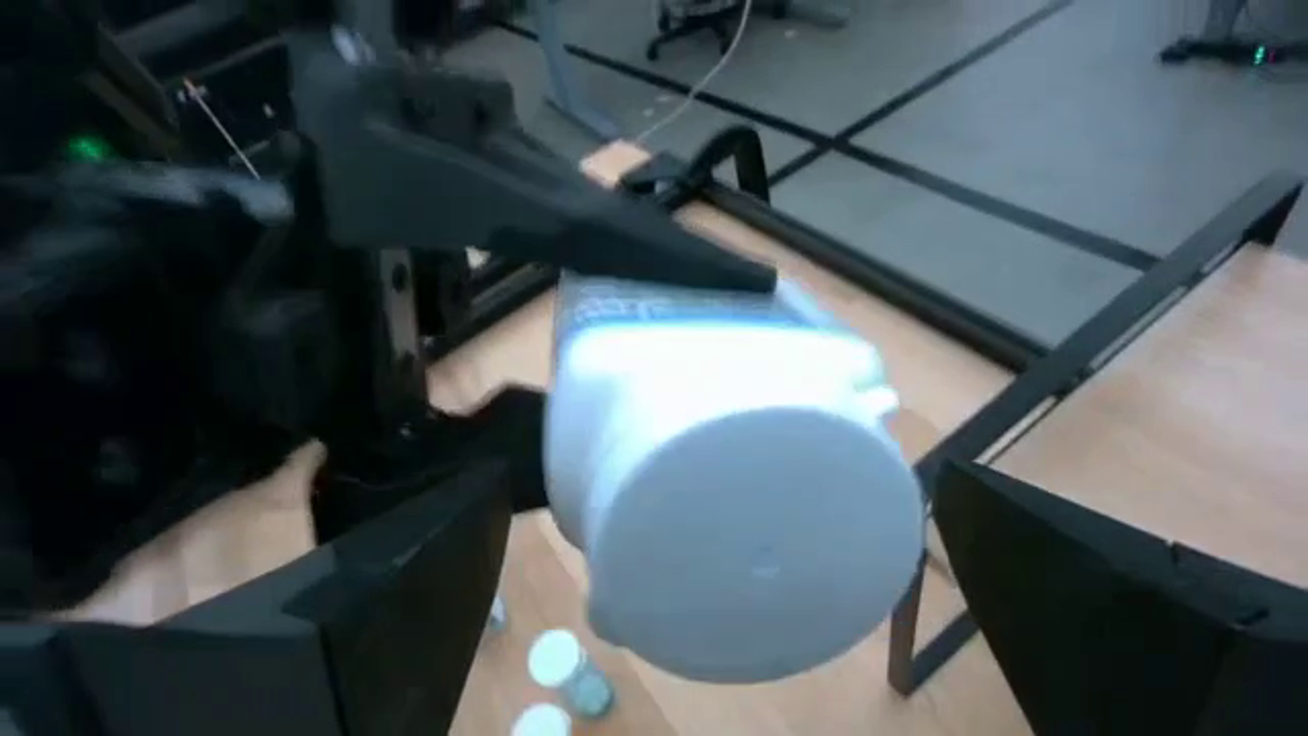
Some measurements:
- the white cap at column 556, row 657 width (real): 1.1 in
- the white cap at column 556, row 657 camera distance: 12.3 in
